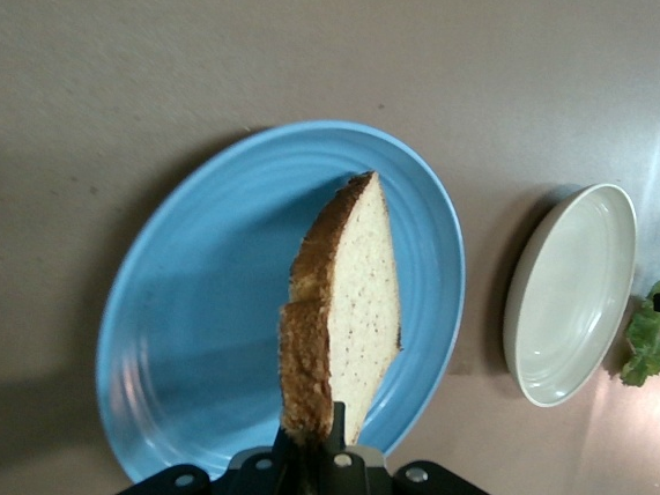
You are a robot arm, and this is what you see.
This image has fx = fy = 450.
depth of pixel (x=623, y=200) (metres): 0.381
lens-to-pixel (x=184, y=457) distance (metres): 0.197
camera range to pixel (x=600, y=10) (metres): 0.343
